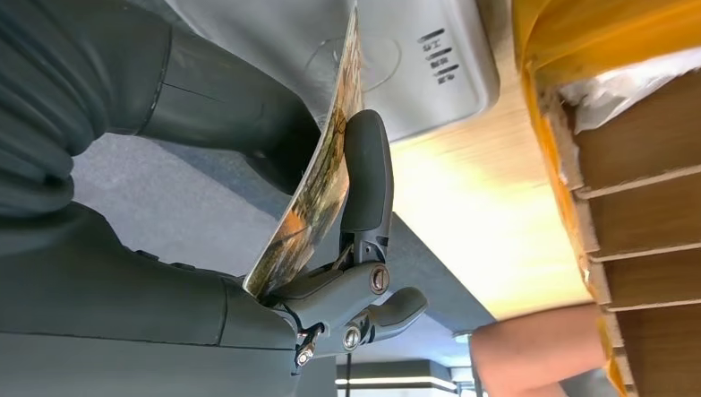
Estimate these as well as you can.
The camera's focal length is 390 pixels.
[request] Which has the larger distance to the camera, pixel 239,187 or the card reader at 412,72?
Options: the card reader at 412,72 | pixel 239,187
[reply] pixel 239,187
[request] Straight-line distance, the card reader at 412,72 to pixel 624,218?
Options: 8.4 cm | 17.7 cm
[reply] 8.4 cm
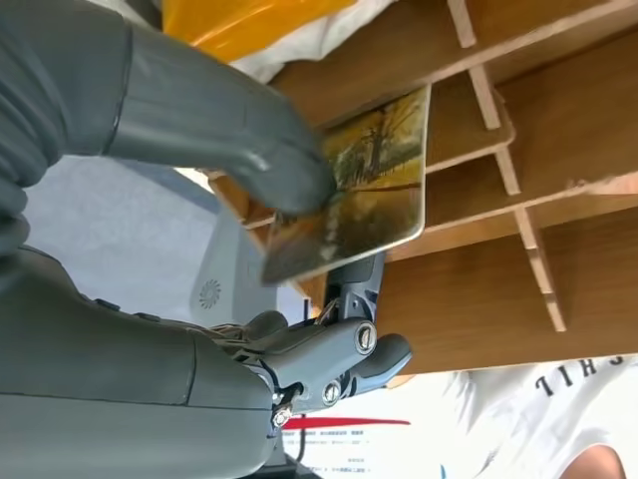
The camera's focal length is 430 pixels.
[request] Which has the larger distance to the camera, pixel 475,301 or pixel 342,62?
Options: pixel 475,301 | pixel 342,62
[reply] pixel 475,301
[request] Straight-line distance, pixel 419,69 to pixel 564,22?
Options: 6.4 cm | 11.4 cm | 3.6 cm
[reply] 3.6 cm
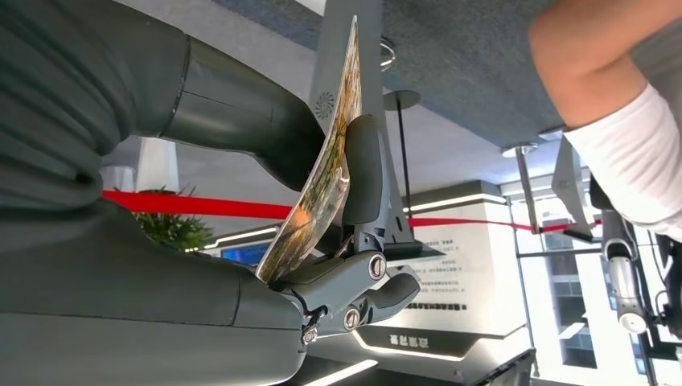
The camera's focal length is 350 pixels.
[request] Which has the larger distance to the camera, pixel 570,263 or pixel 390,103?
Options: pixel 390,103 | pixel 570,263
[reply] pixel 570,263
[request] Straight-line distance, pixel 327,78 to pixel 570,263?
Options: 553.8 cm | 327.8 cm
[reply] 553.8 cm
